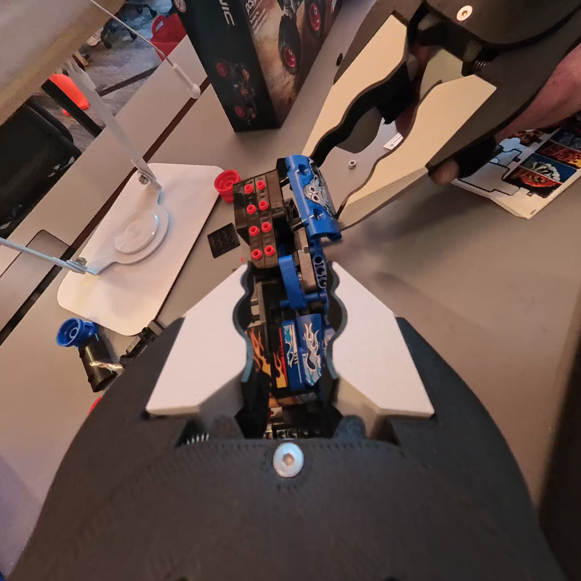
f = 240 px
how far is the sticker sheet seen at (540,163) from the product box seen at (251,56) in real life
I need it in centimetres. Round it. Just the number.
Answer:
28
How far is point (536,194) located from the grey table seen at (440,314), in centimetres? Round it. Just the number.
Answer:
12
Where along the depth axis is the product box seen at (251,56), counting from the camera, in centimetres? Round it. Just the number.
Answer:
24
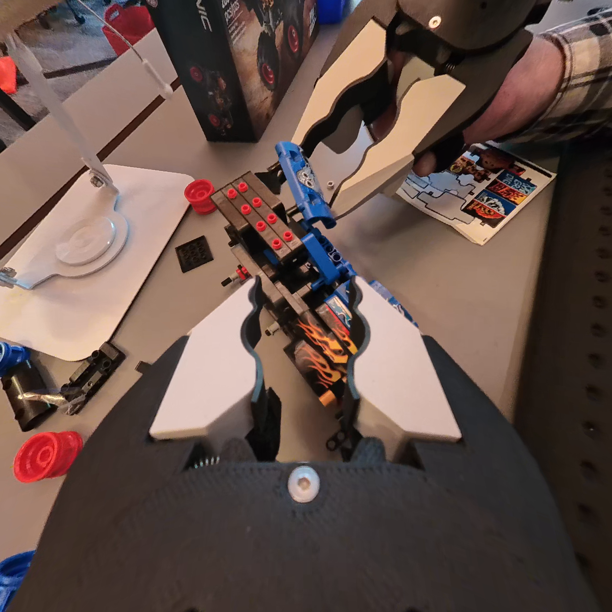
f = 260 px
how far is point (207,533) from the sticker sheet seen at (480,195) in real life
I need it in centimetres. Round it. Just the number.
Answer:
31
How far is point (290,315) located from point (147,57), in centimetres? Round it. Just the number.
Answer:
58
Where along the depth axis is the sticker sheet seen at (480,195), counting from the camera, in centimetres? Round it. Just the number.
Answer:
24
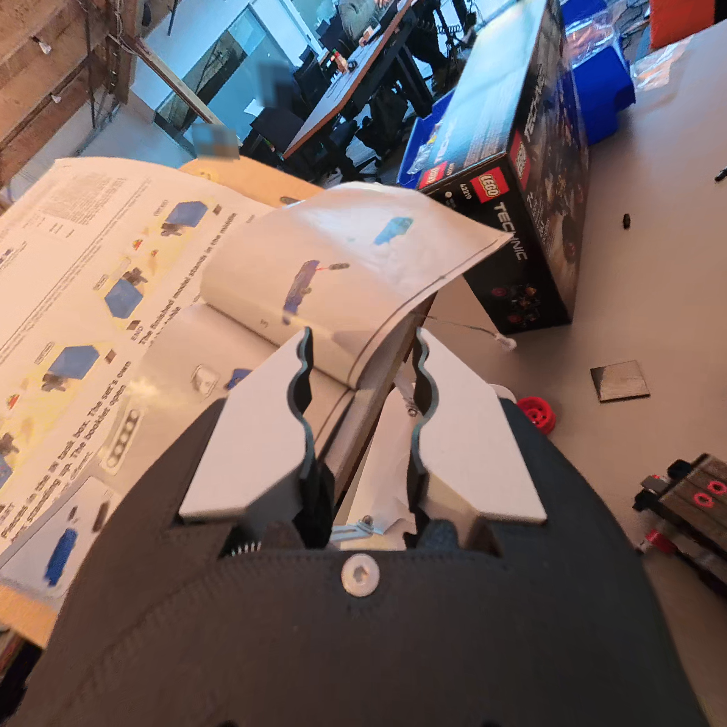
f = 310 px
how far is point (8,82) from the instruction booklet seen at (334,251) in real life
I need it in centimetres. Round it. Just the number.
Answer:
698
How far is point (690,255) located from point (392,158), in centimetres? Round it. Just the number.
Answer:
319
Where along the depth axis is the instruction booklet seen at (334,251), counting from the camera, in centimetres? Round it. Just the number.
Answer:
18
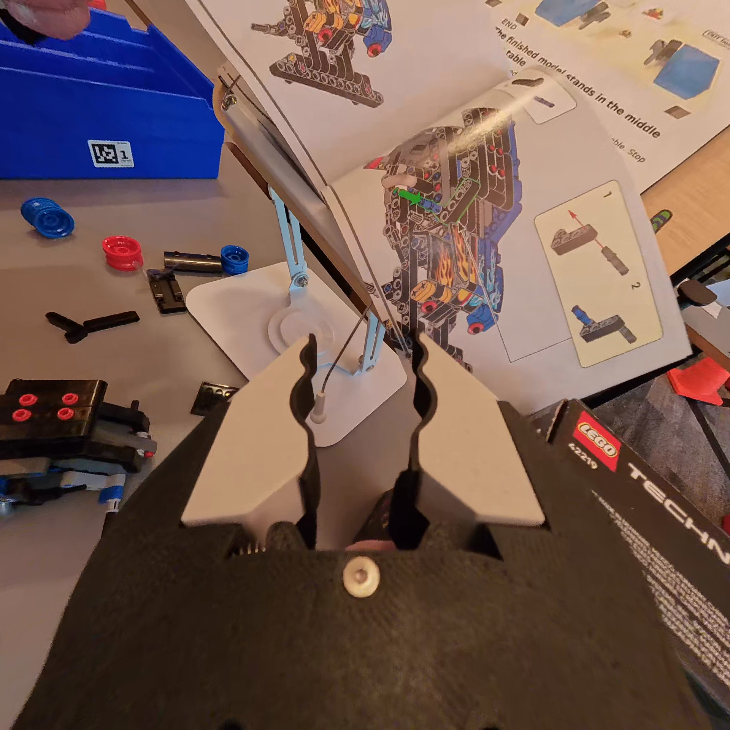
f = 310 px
how far is the grey counter seen at (118,355) from the blue bin seen at (98,98) in real life
I need it in centimetres. Round it. Just the number.
Answer:
27
How far is point (587,513) located from point (378,324), in centimetres? Round it. Just the number.
Answer:
20
Where along the depth axis is the blue bin seen at (98,98), counting from the camera, in centimetres? Round it. Just the number.
Answer:
31
